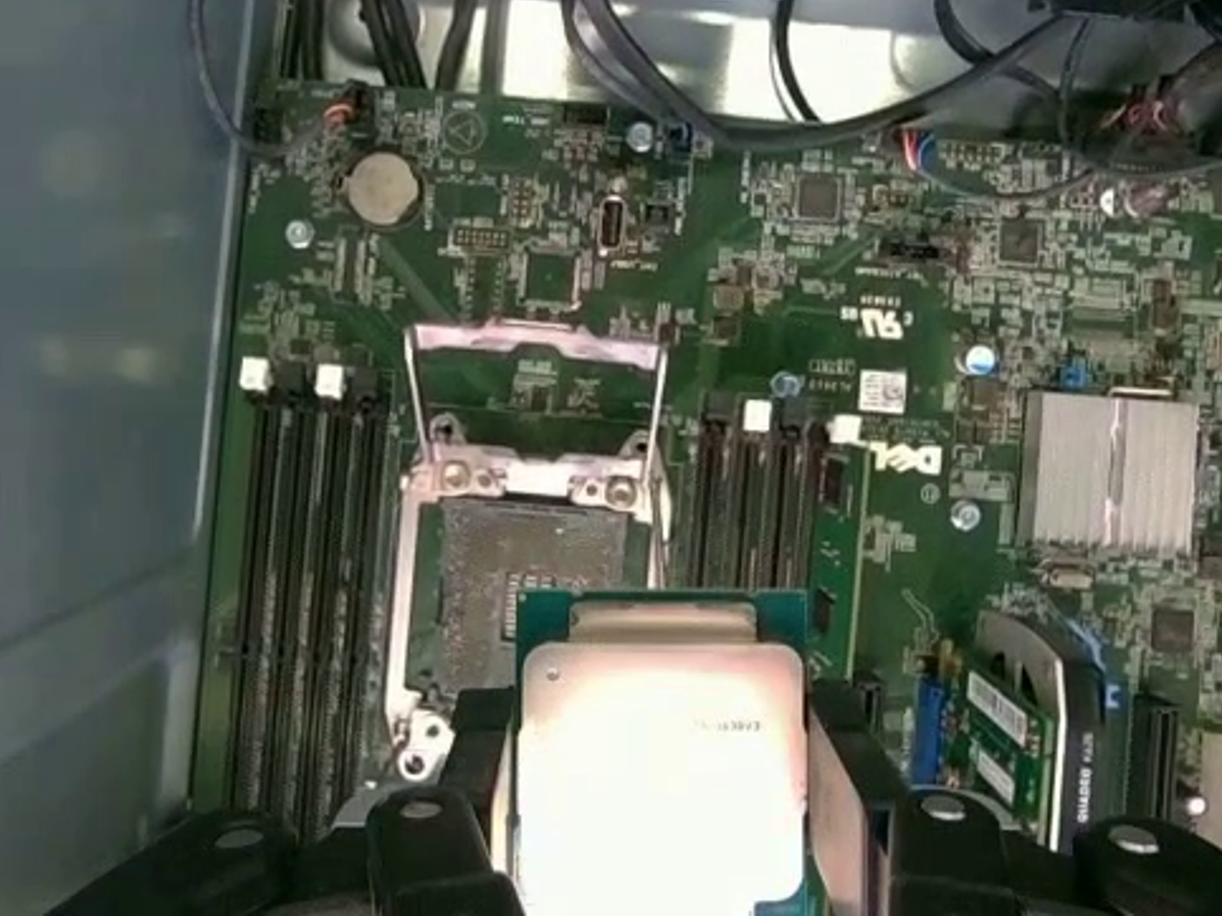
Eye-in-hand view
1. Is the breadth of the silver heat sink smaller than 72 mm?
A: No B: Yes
B: Yes
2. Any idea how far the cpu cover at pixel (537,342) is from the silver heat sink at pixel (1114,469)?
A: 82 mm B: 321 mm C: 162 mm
C: 162 mm
